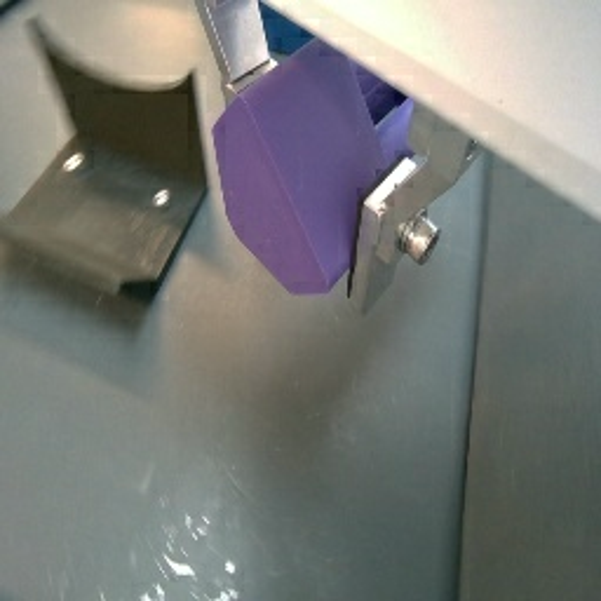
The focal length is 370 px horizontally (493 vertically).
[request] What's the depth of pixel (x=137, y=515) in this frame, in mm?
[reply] Approx. 187 mm.
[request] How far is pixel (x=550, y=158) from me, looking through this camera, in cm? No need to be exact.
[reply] Approx. 6 cm.
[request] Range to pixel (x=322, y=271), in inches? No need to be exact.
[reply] Approx. 5 in.
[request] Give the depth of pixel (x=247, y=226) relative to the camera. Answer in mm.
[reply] Approx. 147 mm.
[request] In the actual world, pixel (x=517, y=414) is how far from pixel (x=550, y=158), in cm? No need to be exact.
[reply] Approx. 16 cm.
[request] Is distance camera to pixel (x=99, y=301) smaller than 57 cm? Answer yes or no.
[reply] Yes.
